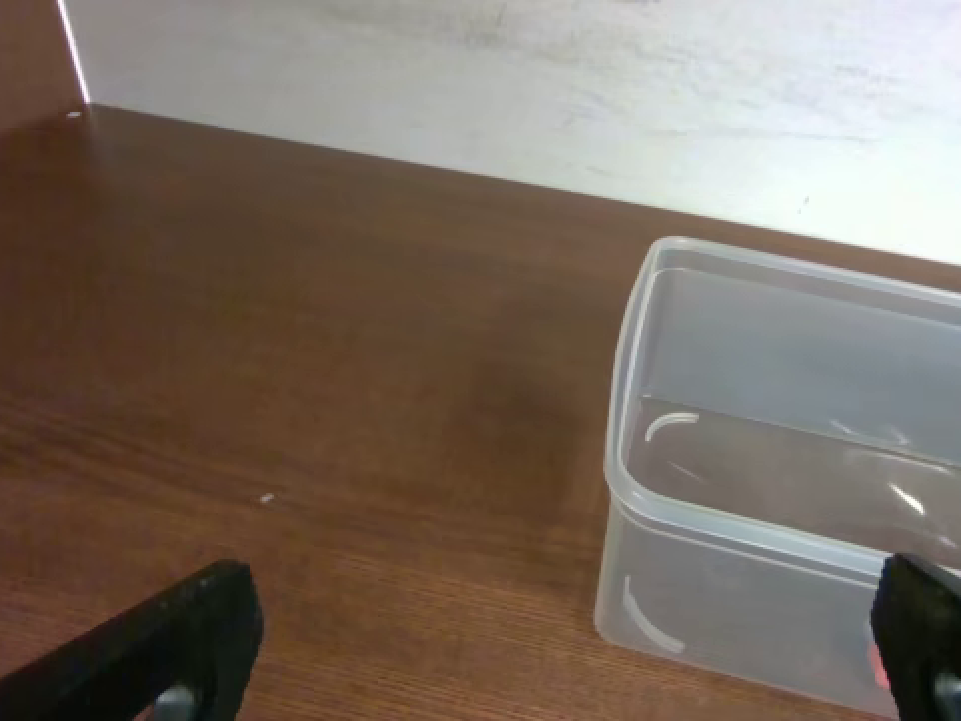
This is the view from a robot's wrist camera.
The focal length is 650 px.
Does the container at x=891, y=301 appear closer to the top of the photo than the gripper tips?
Yes.
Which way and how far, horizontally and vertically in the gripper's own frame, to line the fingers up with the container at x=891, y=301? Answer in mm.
Shift 163 mm right and 46 mm down.
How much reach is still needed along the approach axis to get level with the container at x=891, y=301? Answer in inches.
9.5 in more.
